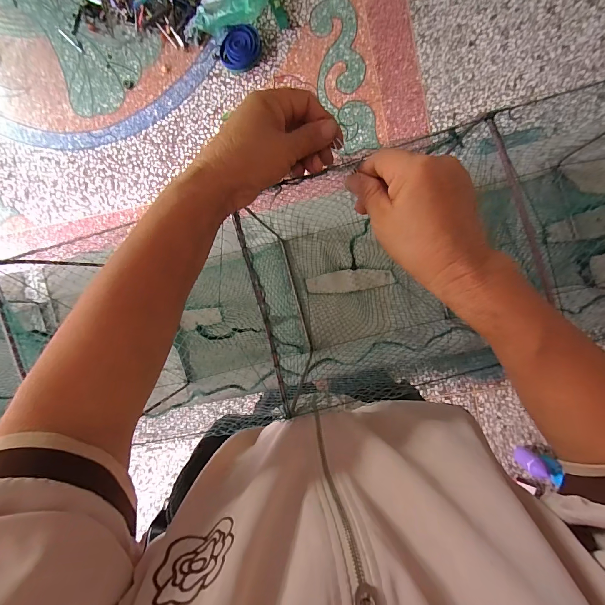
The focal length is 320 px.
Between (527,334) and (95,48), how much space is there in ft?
5.719

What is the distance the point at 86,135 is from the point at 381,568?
64.59 inches

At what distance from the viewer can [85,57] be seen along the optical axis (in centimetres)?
127.0

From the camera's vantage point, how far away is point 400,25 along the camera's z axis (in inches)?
44.91

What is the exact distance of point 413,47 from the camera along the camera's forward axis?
1139mm

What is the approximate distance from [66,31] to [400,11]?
1.279 meters

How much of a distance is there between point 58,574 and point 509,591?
20.3 cm

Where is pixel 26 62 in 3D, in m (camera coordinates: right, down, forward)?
(-1.102, -0.956, 1.291)

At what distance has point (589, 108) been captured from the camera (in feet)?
3.544

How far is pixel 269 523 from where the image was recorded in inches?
7.70

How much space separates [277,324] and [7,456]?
0.389m

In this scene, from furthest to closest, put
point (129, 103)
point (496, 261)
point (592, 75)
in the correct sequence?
point (129, 103) > point (592, 75) > point (496, 261)

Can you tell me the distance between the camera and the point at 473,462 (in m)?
0.226

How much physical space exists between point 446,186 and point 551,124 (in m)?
1.281

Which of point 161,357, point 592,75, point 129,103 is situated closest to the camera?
point 161,357

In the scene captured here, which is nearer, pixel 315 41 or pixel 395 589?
pixel 395 589

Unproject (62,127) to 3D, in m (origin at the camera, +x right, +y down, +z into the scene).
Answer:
(-0.953, -0.694, 1.287)

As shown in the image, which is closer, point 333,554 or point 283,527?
point 333,554

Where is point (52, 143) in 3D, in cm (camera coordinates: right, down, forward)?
(-99.4, -63.1, 128.9)

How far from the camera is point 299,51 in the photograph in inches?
46.85

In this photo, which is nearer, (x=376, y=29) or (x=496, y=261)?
(x=496, y=261)

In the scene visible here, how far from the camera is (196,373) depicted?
56.0cm

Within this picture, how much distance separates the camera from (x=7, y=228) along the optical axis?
1295 mm
